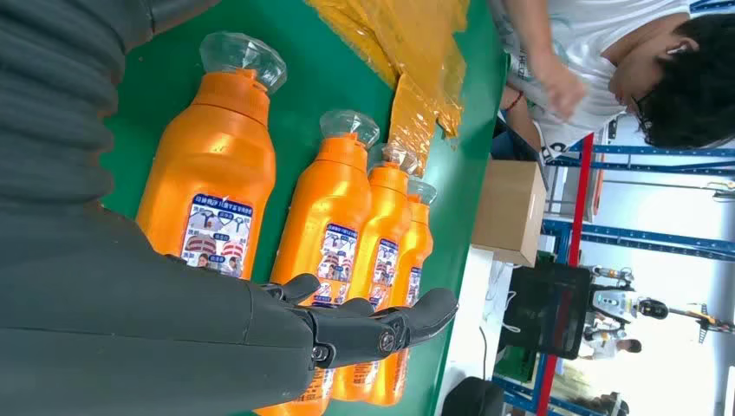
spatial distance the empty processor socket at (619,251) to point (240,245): No empty processor socket in view
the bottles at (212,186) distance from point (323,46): 23.2 cm
